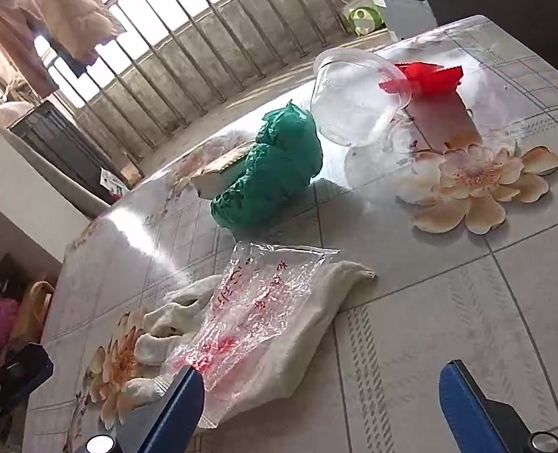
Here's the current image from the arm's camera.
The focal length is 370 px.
Taking depth into account, point x=40, y=82 and point x=80, y=405 are 185.4 centimetres apart.
Comparing how far point x=556, y=74 and point x=80, y=405 are from the camera, the nearer is point x=556, y=74.
Of point x=158, y=145 and point x=40, y=82, the more distant from the viewpoint is point x=158, y=145.
